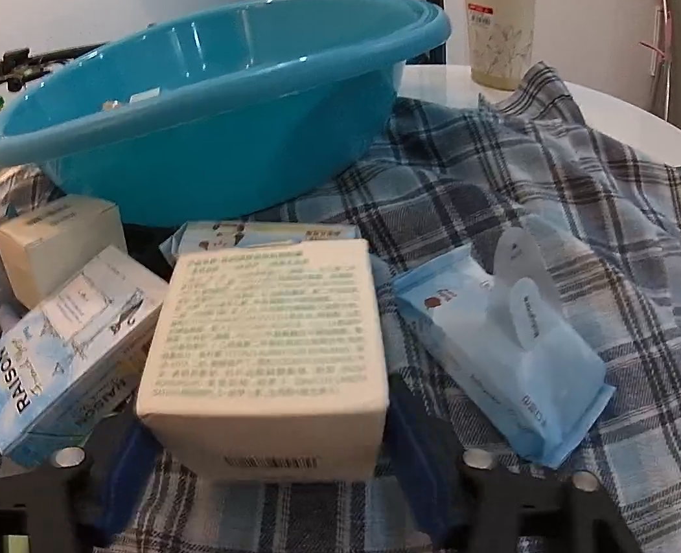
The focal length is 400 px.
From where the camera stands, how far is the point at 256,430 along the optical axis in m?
0.086

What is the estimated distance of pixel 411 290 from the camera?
149mm

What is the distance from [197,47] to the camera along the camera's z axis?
0.354 m

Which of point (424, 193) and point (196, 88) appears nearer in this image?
point (196, 88)

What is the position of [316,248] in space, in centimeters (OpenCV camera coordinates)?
(-0.7, -0.8, 11.6)

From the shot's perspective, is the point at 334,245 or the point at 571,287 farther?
the point at 571,287

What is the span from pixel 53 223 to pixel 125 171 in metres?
0.042

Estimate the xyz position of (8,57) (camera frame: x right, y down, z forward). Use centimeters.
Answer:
(-52.4, -37.2, 40.8)

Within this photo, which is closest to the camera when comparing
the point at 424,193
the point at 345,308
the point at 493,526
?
the point at 493,526

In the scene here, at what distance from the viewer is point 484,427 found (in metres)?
0.129

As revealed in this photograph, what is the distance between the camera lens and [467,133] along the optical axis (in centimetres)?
24.2

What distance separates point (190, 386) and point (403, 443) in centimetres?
5.2

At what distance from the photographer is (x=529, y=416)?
0.362 ft

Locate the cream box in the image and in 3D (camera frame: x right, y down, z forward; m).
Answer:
[271,343], at (-0.016, 0.016, 0.094)

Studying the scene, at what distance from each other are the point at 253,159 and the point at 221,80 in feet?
0.184

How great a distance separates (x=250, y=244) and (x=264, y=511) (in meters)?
0.098

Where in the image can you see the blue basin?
(207, 116)

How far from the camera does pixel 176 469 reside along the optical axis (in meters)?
0.123

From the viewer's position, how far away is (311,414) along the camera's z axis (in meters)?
0.082
